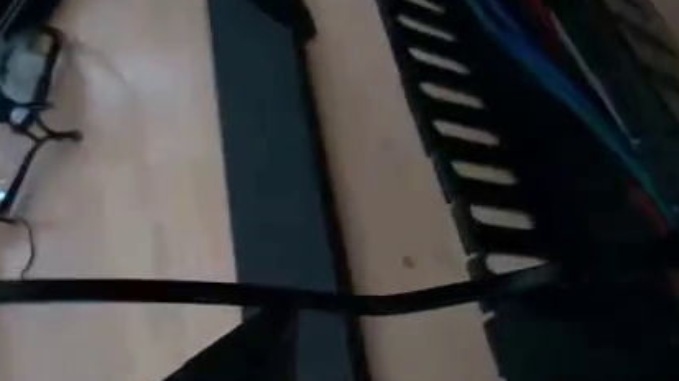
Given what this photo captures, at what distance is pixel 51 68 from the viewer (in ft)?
1.245

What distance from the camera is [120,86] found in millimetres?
329

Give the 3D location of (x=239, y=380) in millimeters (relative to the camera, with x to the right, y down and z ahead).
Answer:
(-13, 24, 67)

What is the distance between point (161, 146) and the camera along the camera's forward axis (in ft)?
0.941

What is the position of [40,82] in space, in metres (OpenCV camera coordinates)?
(-0.199, -0.071, 0.365)

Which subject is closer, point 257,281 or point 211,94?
point 257,281

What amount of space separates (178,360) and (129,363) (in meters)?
0.038

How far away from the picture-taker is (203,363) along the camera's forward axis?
72 mm

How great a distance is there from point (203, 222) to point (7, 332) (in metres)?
0.190

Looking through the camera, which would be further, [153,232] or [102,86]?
[102,86]

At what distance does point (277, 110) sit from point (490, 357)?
134 millimetres

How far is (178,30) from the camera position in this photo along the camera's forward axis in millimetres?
307

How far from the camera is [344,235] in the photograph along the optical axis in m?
0.200

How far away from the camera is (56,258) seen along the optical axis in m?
0.325

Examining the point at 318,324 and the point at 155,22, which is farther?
the point at 155,22

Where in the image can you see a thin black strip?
[155, 296]

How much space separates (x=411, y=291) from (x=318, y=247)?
41 millimetres

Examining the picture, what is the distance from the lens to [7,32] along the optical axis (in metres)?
0.406
